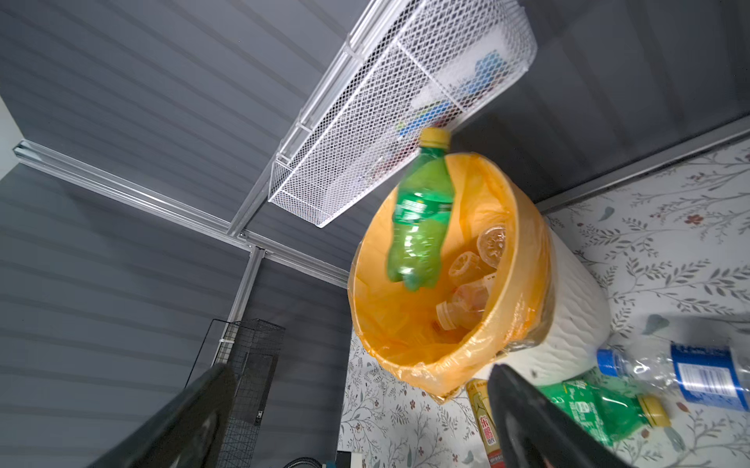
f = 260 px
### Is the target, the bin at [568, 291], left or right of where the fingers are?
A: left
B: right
B

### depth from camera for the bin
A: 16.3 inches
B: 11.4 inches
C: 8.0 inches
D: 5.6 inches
B

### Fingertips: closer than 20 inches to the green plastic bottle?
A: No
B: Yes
B

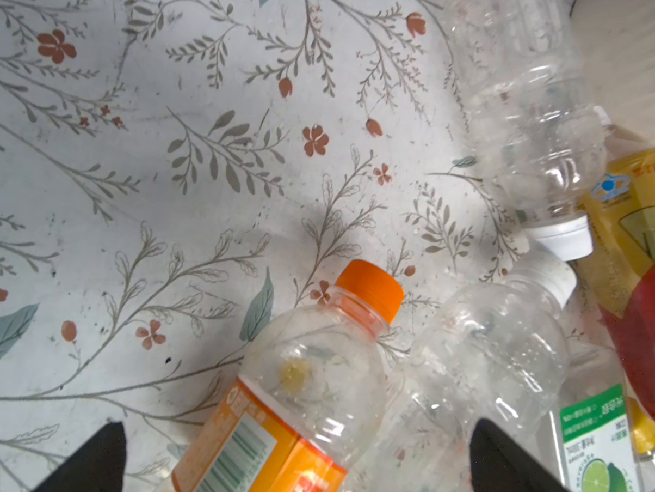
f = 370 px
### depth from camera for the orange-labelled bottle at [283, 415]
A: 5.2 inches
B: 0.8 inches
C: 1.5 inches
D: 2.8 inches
A

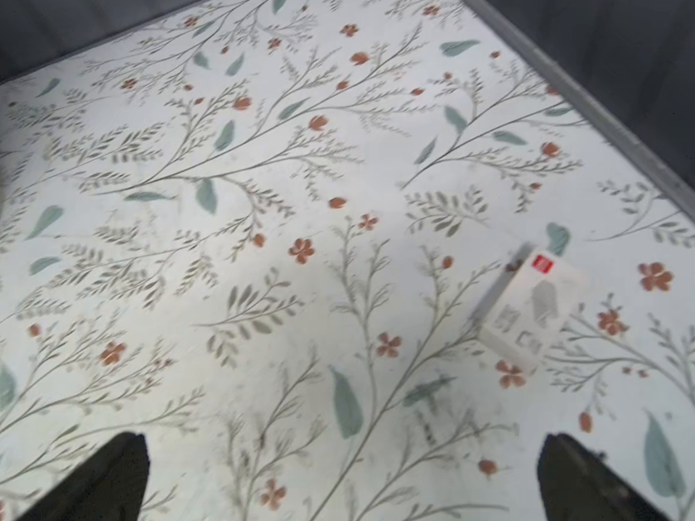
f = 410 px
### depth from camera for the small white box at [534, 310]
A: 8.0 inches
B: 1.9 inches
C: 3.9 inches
A

